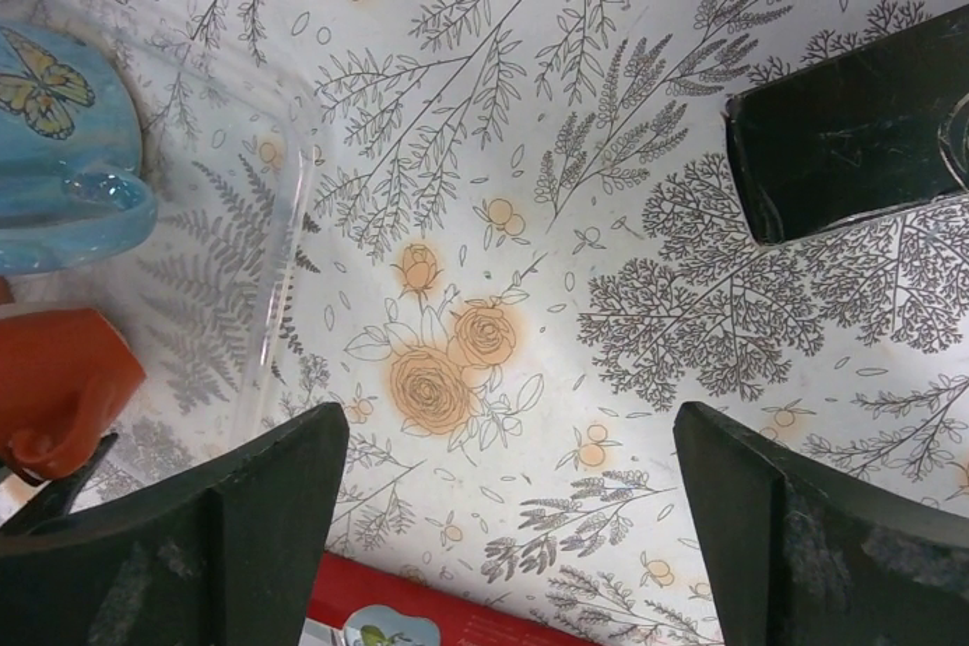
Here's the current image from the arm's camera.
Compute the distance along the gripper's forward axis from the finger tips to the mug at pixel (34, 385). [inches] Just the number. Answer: 1.8
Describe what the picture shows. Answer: Two dark gripper fingers reach over a white tablecloth printed with plants and orange flowers, with a blue mug and an orange-brown mug in a clear tray on the left, a black box-like object at the upper right and a red item at the bottom.
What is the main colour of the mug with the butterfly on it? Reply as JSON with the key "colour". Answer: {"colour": "blue"}
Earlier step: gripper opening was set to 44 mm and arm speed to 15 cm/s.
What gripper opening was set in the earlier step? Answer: 44 mm
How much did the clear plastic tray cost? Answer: The photo can't tell me what the tray cost.
